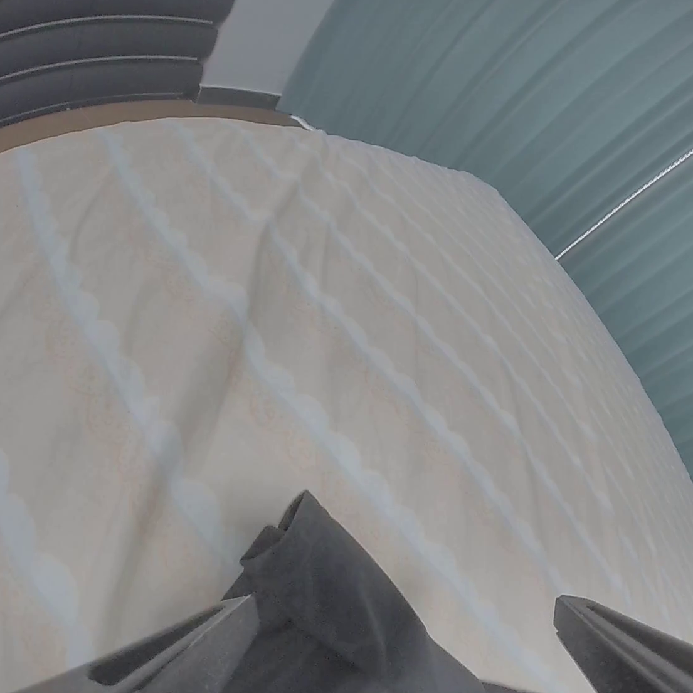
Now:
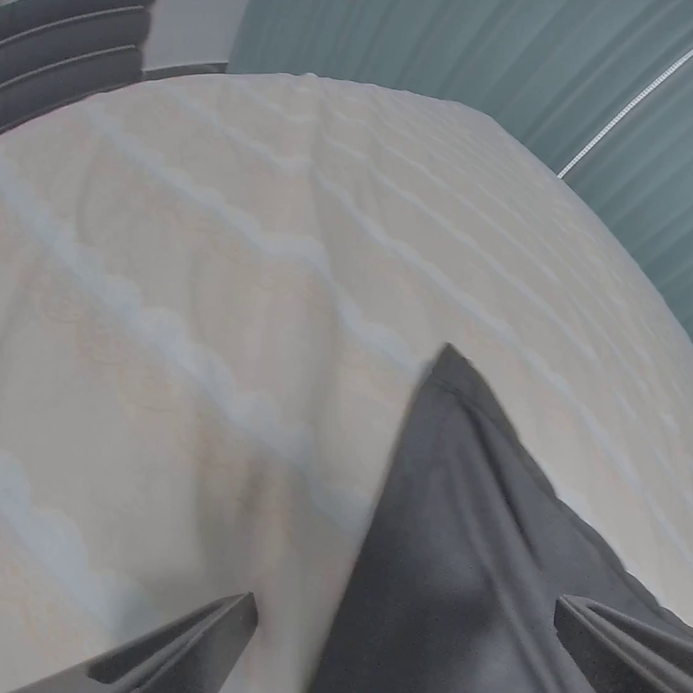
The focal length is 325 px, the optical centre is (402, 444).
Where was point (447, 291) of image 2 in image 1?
[357, 345]
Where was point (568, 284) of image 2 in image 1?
[511, 354]
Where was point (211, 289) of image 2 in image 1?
[148, 315]
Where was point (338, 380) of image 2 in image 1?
[220, 402]
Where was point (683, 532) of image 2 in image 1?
hidden
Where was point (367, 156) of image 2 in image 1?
[335, 217]
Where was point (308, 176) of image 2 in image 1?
[265, 231]
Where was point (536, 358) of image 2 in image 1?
[436, 415]
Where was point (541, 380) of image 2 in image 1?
[434, 436]
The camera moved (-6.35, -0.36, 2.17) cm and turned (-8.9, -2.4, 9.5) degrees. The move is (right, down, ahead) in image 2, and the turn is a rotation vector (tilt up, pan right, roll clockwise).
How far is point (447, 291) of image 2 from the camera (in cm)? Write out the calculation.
Same point in image 1: (357, 345)
Lens distortion: too large to triangulate
Depth by eye ≈ 18.8 cm
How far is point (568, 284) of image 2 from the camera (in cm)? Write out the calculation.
Same point in image 1: (511, 354)
Lens distortion: too large to triangulate
Depth by eye ≈ 30.8 cm
